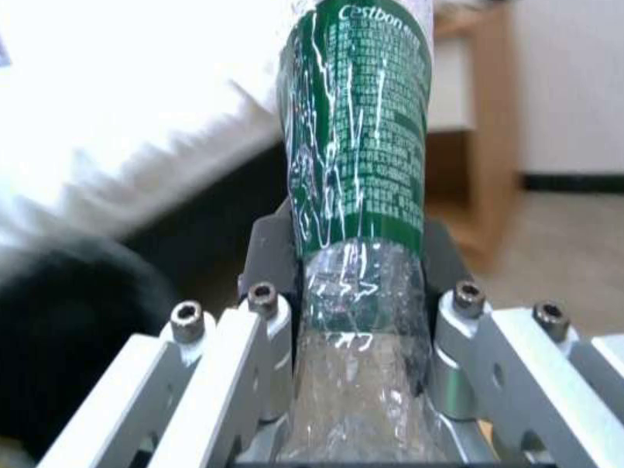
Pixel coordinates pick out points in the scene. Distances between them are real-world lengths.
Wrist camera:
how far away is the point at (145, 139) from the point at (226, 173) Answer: Around 18.2 cm.
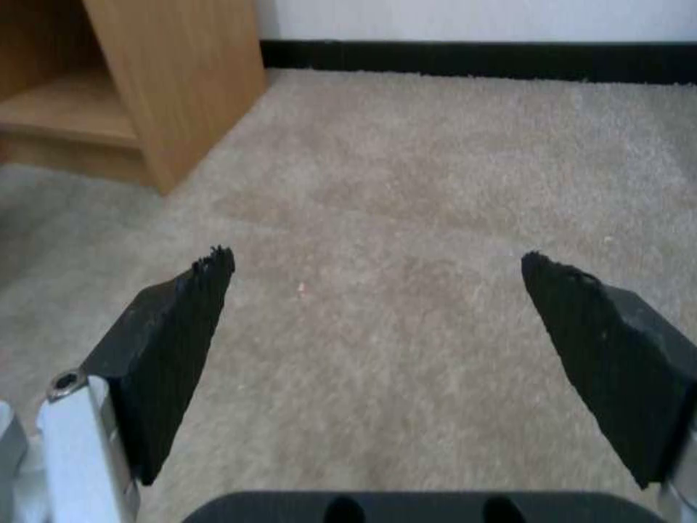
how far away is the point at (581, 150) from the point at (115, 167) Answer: Around 70.8 cm.
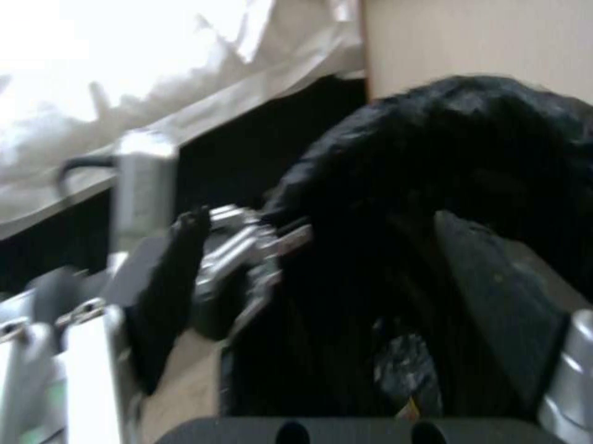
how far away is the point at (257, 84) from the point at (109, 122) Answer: Around 23.0 cm.
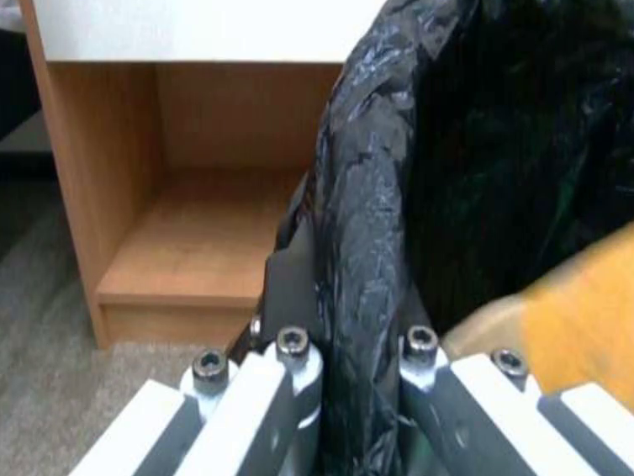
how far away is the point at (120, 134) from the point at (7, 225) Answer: Around 35.4 cm.
